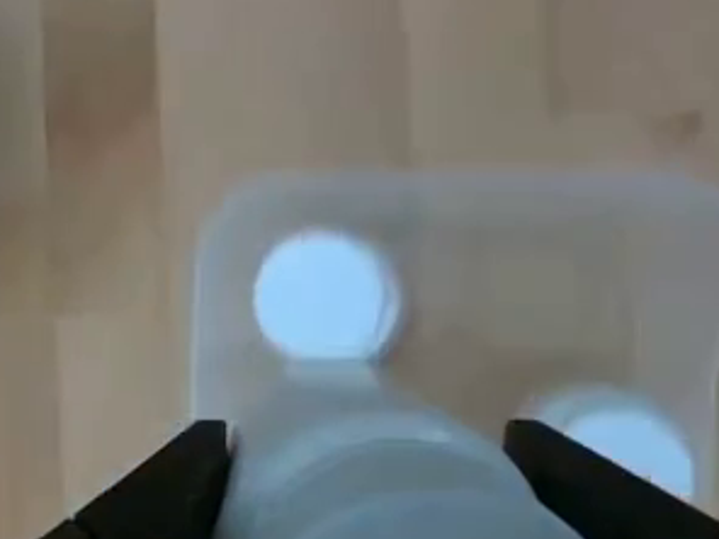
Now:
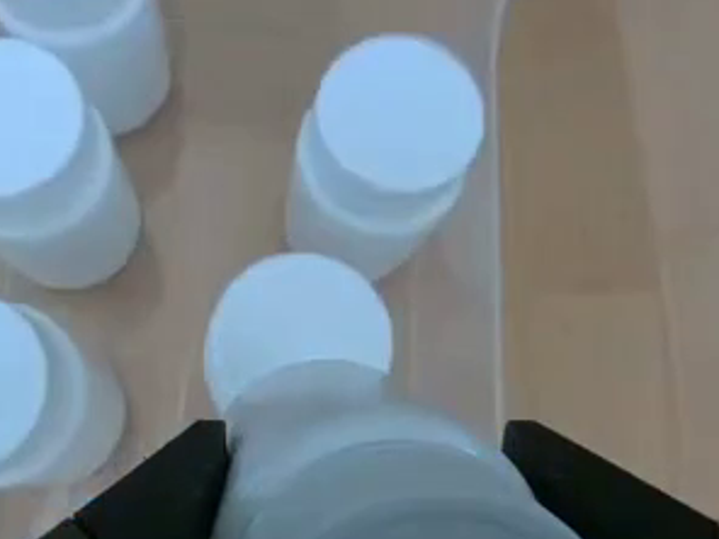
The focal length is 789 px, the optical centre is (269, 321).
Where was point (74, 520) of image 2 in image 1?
on the gripper
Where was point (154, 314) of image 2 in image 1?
hidden
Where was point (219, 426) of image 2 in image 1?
on the gripper
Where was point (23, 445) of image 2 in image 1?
out of view
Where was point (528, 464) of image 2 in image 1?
on the gripper
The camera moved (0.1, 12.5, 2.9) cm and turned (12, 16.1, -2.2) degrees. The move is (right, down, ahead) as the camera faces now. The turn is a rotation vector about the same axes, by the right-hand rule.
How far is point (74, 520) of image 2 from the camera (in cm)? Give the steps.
Match in image 1: it moves with the camera, so can't triangulate
Estimated depth: about 7.5 cm
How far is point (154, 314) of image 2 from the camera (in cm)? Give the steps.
Match in image 1: hidden, so can't triangulate
Estimated depth: about 23.3 cm
